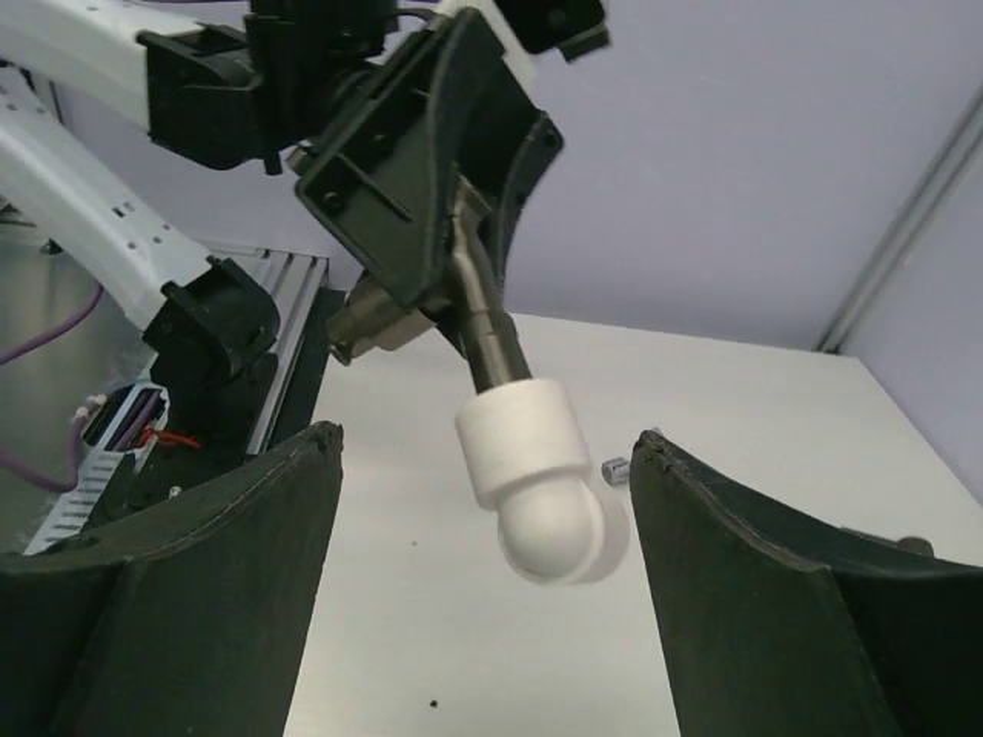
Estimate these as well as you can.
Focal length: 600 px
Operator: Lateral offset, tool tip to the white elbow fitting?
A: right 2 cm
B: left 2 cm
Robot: A: right 2 cm
